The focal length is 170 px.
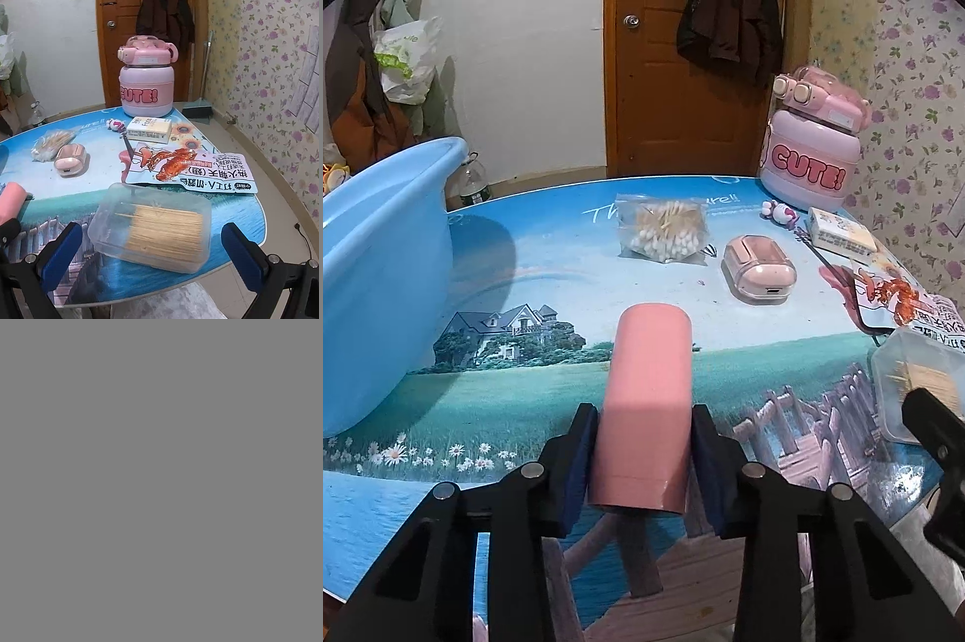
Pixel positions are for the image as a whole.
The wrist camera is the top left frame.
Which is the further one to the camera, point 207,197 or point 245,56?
point 245,56

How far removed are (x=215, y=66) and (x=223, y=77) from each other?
0.491 feet

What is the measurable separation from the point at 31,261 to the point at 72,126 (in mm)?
295

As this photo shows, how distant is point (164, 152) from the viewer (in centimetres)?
22.1

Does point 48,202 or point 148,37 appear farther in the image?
point 148,37

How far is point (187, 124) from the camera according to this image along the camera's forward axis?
0.29 m

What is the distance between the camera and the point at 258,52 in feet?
2.51

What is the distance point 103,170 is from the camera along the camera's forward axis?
200mm

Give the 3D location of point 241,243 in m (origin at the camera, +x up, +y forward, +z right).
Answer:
(-0.045, 0.074, 0.046)

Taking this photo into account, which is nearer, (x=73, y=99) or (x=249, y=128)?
(x=249, y=128)

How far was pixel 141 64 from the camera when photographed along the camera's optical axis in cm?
23.7

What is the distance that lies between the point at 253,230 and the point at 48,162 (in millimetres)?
280

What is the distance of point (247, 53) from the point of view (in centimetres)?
86.3

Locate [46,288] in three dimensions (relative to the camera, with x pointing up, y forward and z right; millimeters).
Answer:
(-56, 43, -50)

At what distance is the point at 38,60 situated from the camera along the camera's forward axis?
992 mm

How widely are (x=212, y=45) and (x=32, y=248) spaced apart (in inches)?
64.47

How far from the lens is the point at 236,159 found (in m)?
0.20
